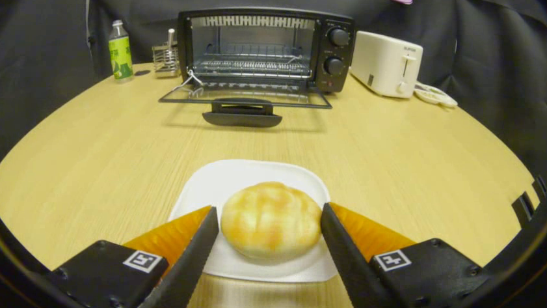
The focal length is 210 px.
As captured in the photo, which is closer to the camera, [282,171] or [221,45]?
[282,171]

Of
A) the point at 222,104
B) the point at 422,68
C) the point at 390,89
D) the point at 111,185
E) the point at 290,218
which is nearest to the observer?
the point at 290,218

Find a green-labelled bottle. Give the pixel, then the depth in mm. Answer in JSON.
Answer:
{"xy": [120, 51], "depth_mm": 388}

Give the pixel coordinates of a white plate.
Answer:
(252,179)

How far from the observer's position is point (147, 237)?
95 millimetres

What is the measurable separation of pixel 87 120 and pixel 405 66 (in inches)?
27.38

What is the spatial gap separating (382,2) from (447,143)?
2.356ft

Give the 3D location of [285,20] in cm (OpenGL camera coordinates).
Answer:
(2.3, 26.3, -30.1)

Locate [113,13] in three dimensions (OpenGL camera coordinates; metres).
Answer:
(-0.661, 0.629, -0.479)

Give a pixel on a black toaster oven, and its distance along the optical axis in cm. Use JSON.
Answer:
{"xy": [265, 49], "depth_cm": 52.8}

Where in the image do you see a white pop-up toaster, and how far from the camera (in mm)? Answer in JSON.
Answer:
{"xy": [387, 64], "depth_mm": 391}

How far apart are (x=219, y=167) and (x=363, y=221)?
0.16 m

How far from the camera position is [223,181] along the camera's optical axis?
0.21 meters

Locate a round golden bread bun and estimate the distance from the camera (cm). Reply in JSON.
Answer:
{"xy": [271, 221], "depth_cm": 13.1}

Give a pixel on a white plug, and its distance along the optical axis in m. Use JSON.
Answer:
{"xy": [435, 96], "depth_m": 0.470}

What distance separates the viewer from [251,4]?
56.9cm

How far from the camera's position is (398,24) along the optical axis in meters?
0.62

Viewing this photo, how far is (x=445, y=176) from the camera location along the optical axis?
24.0cm

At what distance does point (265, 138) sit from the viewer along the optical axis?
0.29m

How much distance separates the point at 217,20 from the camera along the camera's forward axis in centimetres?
30.1

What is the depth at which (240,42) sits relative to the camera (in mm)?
510

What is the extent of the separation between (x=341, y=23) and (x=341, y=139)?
0.797 ft

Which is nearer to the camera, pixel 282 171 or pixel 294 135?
pixel 282 171
